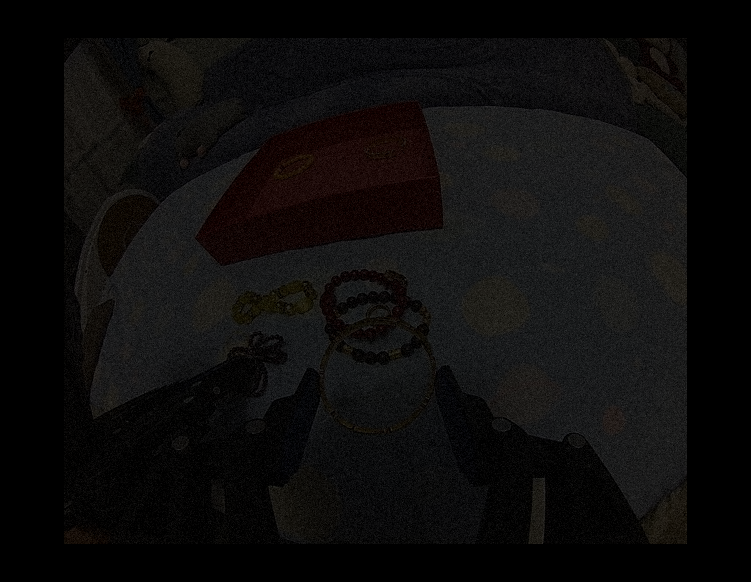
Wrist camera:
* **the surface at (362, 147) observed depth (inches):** 13.7
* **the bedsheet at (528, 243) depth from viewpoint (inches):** 7.4
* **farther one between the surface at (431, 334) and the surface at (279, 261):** surface at (279, 261)
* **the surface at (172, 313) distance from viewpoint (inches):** 9.9
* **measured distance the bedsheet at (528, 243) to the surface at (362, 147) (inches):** 10.7
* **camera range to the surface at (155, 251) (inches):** 14.7
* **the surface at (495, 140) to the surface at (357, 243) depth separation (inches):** 2.5
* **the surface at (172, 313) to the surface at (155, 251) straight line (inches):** 9.3
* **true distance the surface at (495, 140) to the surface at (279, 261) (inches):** 12.2
